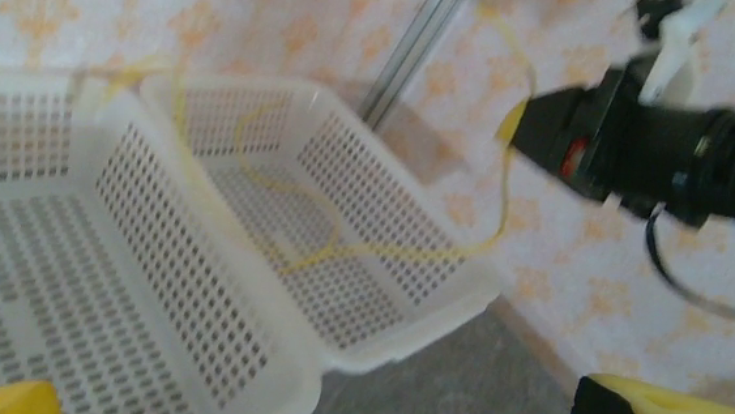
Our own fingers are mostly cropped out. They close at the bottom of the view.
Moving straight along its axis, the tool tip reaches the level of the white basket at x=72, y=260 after 11.8 inches.
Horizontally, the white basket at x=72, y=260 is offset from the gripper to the left.
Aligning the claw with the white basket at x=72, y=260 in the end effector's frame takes 8.2 inches to the left and 6.0 inches down.
